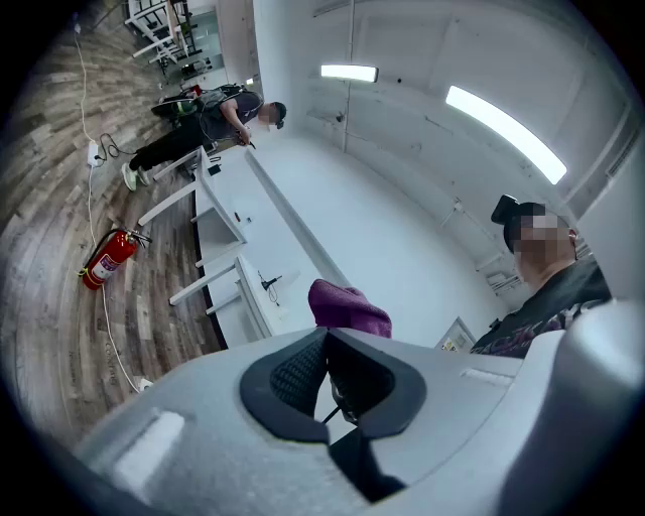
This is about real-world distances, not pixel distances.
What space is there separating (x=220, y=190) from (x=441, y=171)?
2.749m

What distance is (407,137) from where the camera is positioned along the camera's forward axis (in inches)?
67.52

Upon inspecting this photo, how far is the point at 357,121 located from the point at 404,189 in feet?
5.094

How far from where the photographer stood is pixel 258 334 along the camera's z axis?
0.852 m

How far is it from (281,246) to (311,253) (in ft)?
1.217

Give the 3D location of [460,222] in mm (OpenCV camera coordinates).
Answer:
(1699, -411, 1509)

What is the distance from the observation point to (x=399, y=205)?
75.81 inches

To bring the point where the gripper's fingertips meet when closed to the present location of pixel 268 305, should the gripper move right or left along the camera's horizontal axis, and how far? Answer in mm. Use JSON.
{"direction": "left", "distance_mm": 410}

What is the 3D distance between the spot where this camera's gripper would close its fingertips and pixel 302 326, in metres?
1.314

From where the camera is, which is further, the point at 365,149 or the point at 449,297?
the point at 365,149

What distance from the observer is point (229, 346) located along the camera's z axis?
3.901 ft

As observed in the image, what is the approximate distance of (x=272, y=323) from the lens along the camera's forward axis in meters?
0.871

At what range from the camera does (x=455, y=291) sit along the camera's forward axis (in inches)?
53.28

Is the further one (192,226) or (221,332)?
(192,226)

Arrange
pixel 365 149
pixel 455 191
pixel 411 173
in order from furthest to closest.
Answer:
pixel 365 149, pixel 411 173, pixel 455 191

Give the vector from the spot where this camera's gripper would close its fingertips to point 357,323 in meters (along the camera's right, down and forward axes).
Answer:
(0.025, 0.014, 0.032)

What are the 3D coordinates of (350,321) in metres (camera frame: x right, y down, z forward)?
(0.027, 0.067, 0.144)

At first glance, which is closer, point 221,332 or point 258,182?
point 221,332

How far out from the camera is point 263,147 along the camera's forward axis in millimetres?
2785

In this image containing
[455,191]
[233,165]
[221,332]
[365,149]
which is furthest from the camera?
[233,165]

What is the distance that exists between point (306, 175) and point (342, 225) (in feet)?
3.661

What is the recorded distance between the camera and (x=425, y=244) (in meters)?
1.630

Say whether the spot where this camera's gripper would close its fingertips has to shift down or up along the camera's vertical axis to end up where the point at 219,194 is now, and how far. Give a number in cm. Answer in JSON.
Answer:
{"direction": "up", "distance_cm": 68.4}

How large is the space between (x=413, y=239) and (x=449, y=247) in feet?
1.785

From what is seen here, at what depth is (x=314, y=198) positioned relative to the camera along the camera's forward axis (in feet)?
6.434

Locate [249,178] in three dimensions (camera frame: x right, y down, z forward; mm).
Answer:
(-1330, -1374, 2426)

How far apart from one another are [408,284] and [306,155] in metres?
2.693
